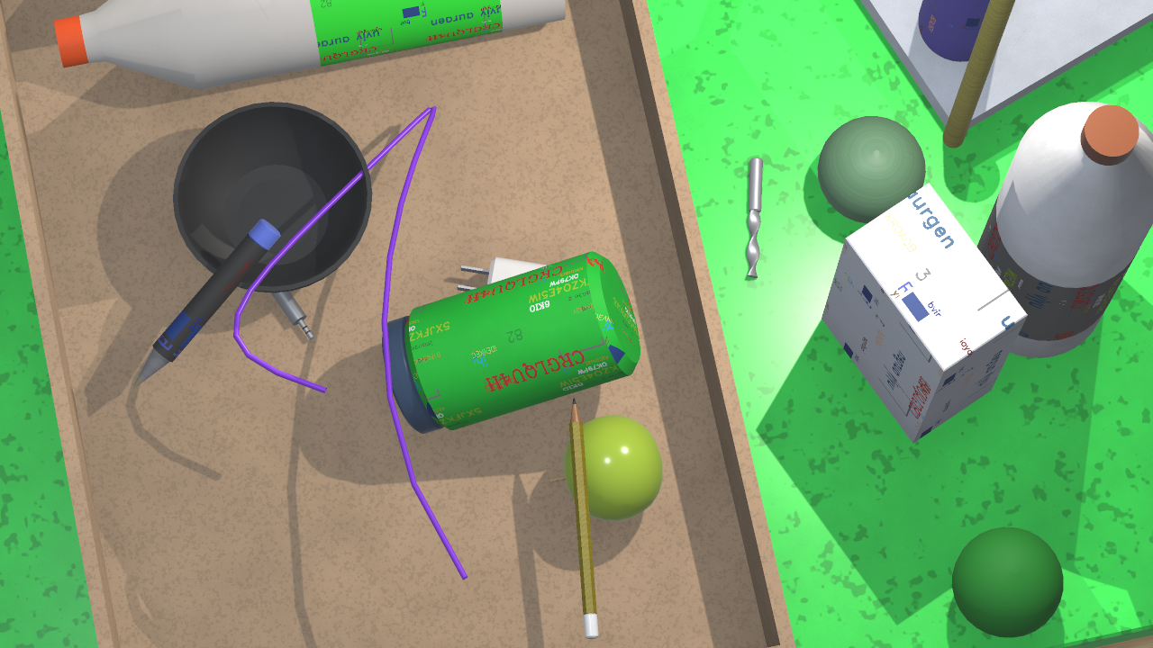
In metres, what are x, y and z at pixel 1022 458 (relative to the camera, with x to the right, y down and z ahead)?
(0.275, 0.083, 2.408)

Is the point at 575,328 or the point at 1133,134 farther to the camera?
the point at 575,328

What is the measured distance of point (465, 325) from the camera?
233.0 cm

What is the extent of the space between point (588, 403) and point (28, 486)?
1.137ft

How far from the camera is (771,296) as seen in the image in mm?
2433

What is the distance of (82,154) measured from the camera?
244.5 centimetres

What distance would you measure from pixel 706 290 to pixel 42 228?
41.7 cm

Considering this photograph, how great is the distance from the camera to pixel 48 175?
8.008 feet

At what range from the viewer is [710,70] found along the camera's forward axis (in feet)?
8.112

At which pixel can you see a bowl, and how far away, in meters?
[276, 187], 2.434 meters

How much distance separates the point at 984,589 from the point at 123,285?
56.2cm

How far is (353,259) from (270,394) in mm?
100

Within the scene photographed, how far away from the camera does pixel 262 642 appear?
7.754 feet

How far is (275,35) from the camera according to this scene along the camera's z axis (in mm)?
2391

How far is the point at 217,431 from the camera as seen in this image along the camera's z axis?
2.398 metres

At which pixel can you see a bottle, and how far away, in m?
[1070,220], 2.190 m

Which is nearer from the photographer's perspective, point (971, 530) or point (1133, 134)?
point (1133, 134)

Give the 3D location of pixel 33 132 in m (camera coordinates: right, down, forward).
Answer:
(-0.340, -0.120, 2.448)

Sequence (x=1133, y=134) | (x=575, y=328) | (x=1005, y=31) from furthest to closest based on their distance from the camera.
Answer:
(x=1005, y=31) → (x=575, y=328) → (x=1133, y=134)
